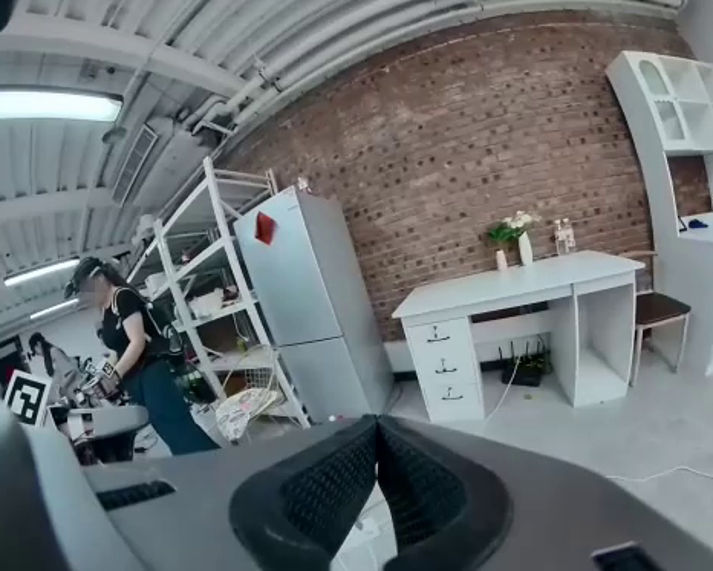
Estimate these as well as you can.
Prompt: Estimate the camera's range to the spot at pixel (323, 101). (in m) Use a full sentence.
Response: In this image, the depth of the spot at pixel (323, 101) is roughly 1.609 meters.

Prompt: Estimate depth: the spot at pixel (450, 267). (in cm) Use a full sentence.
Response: The distance from the camera to the spot at pixel (450, 267) is 151.6 centimeters.

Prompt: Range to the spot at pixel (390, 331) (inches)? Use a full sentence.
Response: Measured from the camera, the spot at pixel (390, 331) is 71.0 inches away.

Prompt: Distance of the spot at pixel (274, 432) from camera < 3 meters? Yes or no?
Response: Yes

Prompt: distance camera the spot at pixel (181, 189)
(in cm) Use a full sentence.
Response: The camera is separated from the spot at pixel (181, 189) by 226.3 centimeters.

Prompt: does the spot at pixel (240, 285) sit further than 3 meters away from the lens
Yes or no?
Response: No

